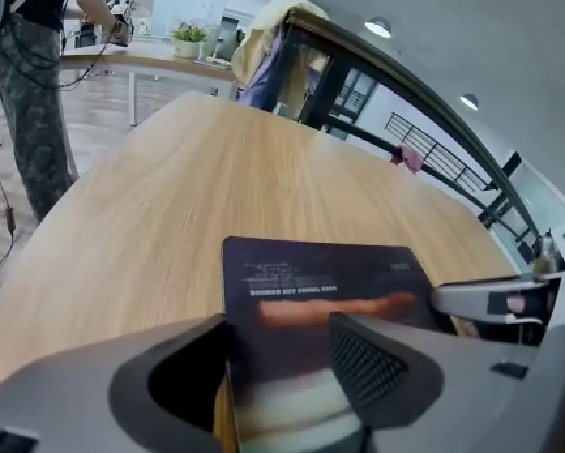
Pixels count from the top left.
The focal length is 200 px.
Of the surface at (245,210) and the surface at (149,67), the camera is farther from the surface at (149,67).
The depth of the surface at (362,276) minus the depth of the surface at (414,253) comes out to -7 cm.
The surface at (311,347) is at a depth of 12 cm.
